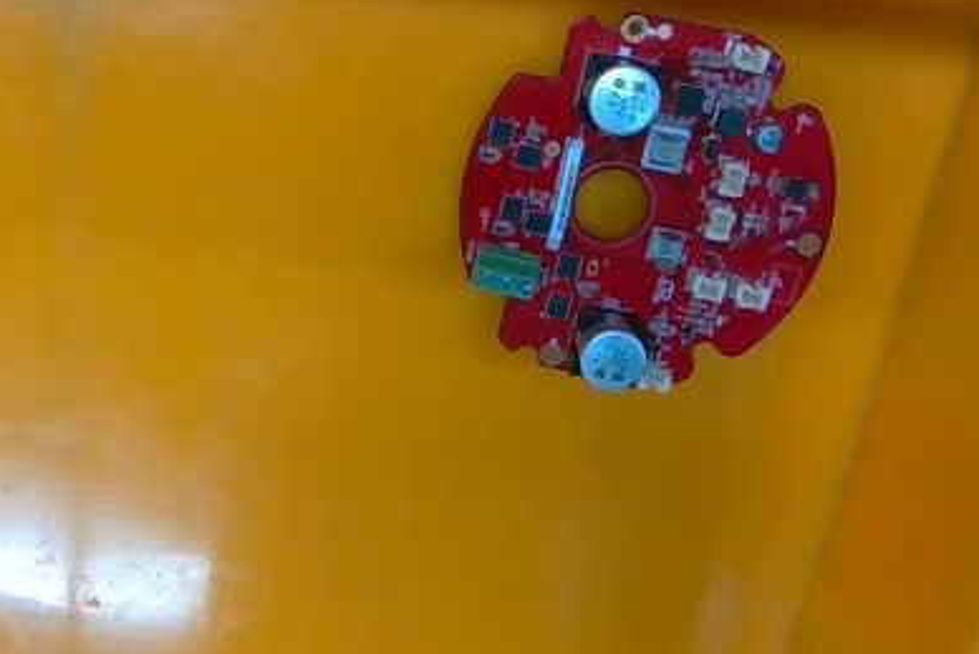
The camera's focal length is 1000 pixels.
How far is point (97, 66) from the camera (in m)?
0.236
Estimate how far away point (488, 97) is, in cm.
24.3
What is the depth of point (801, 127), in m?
0.237
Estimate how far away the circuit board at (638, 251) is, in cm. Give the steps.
True size ≈ 8.9 cm
Edges: (614, 388), (680, 21)
Size in the image = sqrt((680 - 614)^2 + (388 - 21)^2) = 373 px
Distance from the camera = focal length * true size / size in the image = 1000 * 8.9 / 373 = 23.9 cm
